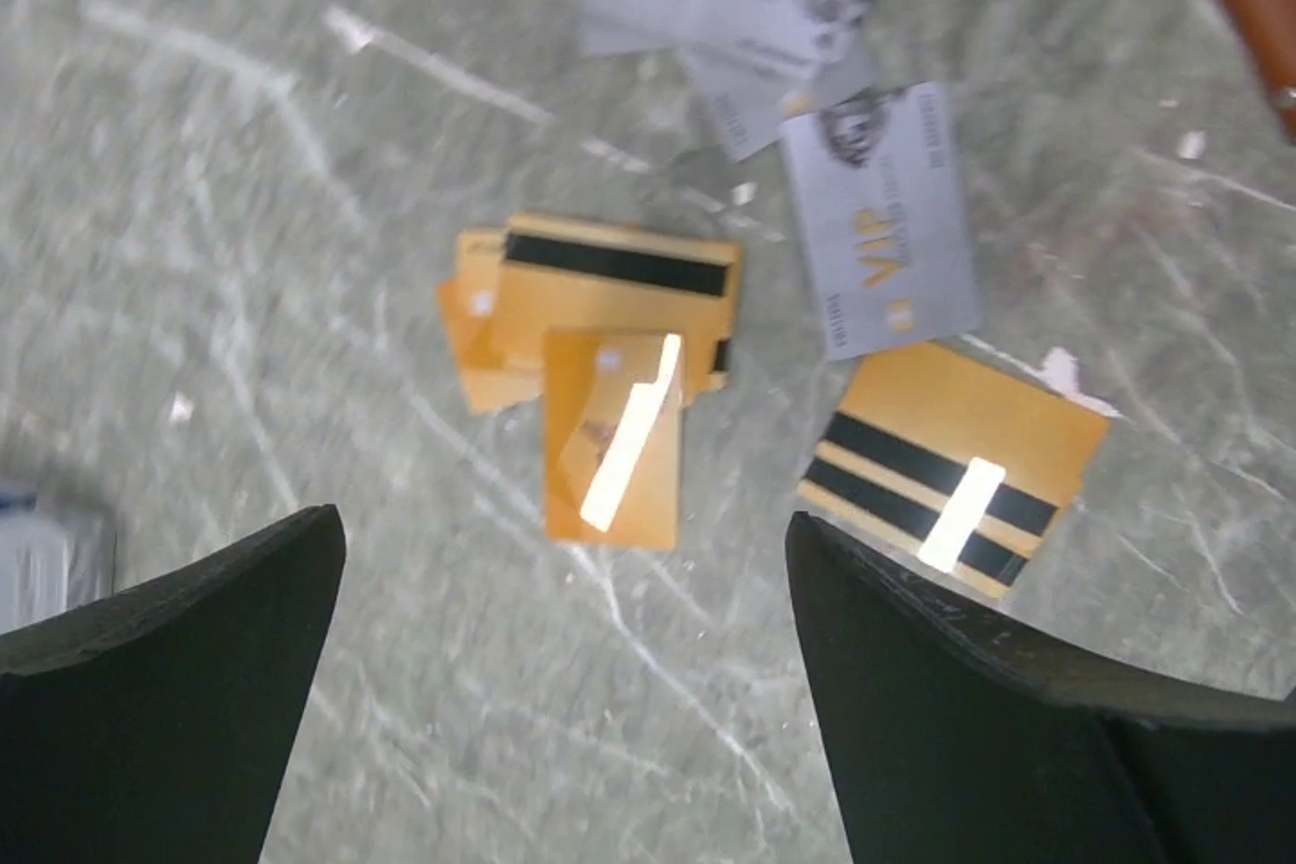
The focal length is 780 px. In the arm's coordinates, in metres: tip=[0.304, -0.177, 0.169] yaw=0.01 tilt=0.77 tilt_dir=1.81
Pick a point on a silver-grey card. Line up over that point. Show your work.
Silver-grey card: at (868, 148)
Spot straight below the gripper: (666, 426)
Gap right in the picture ≈ 0.068 m
Gap up in the picture ≈ 0.100 m
Picture right, in the arm's axes = (cos(yaw), sin(yaw)) = (cos(0.01), sin(0.01)) = (1.000, 0.010)
Picture up, in the arm's axes = (-sin(yaw), cos(yaw)) = (-0.010, 1.000)
Move = gap right × picture right + gap up × picture up = 0.068 × (1.000, 0.010) + 0.100 × (-0.010, 1.000) = (0.067, 0.101) m
New position = tip + move = (0.304, -0.177) + (0.067, 0.101) = (0.371, -0.076) m
Distance to move = √(0.067² + 0.101²) = 0.121 m
Lined up already (within 0.02 m)? 0.121 ≥ 0.02, so no
